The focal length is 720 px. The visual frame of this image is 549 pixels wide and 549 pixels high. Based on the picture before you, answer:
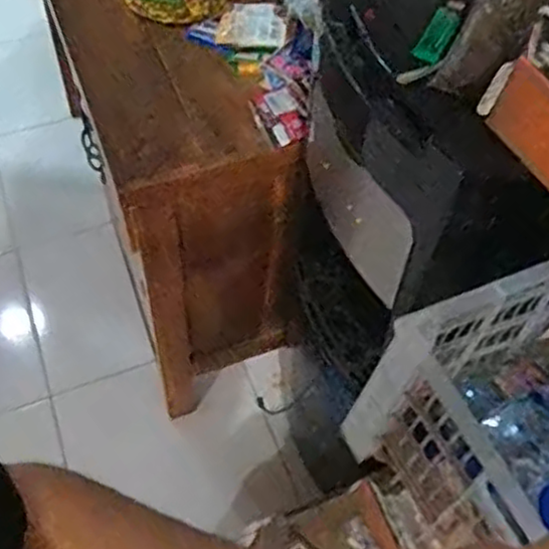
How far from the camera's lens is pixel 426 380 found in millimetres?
466

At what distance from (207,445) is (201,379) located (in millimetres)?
130

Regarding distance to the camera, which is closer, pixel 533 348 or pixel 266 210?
pixel 533 348

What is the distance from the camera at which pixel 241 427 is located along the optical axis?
1.485 meters

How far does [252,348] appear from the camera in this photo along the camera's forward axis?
1358 millimetres

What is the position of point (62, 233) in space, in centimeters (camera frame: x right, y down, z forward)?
(-50.0, -9.6, 168.9)

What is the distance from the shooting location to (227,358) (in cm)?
135.3

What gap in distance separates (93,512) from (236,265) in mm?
782

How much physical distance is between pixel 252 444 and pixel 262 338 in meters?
0.266

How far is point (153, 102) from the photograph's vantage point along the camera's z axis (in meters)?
1.037

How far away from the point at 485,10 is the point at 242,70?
1.650ft

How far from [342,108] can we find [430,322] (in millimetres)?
303

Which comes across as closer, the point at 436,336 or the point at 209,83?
the point at 436,336

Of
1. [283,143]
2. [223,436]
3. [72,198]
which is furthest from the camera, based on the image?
[72,198]

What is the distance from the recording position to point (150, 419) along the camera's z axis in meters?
1.495

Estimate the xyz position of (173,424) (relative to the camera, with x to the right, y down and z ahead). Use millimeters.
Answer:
(-204, 300, 1482)

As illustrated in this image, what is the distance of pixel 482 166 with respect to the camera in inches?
24.20

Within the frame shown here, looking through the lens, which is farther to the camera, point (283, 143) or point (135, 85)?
point (135, 85)

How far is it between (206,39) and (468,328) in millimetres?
672

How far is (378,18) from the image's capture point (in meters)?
0.647

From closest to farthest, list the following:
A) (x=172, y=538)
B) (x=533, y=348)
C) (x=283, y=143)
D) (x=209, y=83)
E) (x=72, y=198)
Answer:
(x=172, y=538), (x=533, y=348), (x=283, y=143), (x=209, y=83), (x=72, y=198)

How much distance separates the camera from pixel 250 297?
1.220m

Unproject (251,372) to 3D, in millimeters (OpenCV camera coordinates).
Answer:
(-46, 196, 1485)
